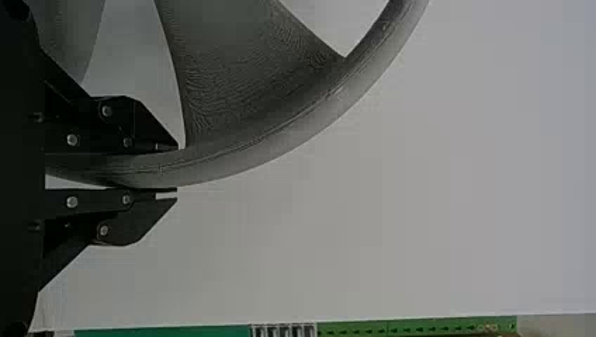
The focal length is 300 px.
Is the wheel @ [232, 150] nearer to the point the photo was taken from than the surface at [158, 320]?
Yes.
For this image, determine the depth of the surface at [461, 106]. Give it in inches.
10.3 inches.
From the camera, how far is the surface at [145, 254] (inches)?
11.3 inches.
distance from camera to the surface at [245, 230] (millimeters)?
280 millimeters.
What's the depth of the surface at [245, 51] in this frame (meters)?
0.139 meters.
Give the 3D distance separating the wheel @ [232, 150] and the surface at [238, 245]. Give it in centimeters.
18.6 centimeters.
